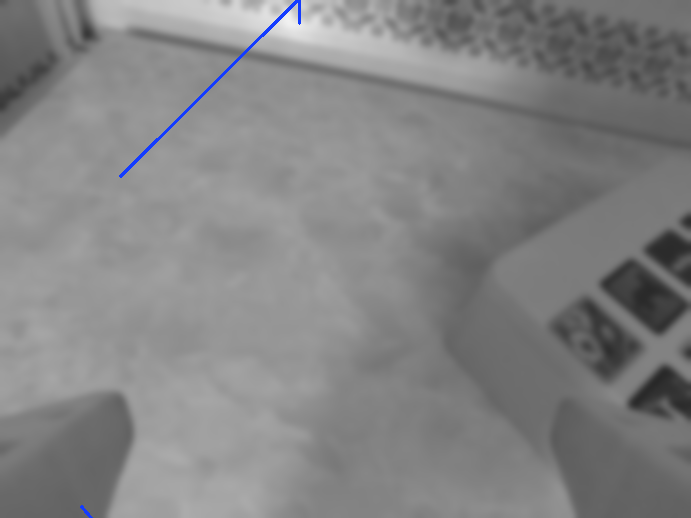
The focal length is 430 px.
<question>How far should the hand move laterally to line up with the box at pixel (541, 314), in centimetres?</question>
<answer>right by 10.4</answer>
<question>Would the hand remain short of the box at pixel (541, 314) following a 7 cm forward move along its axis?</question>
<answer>yes</answer>
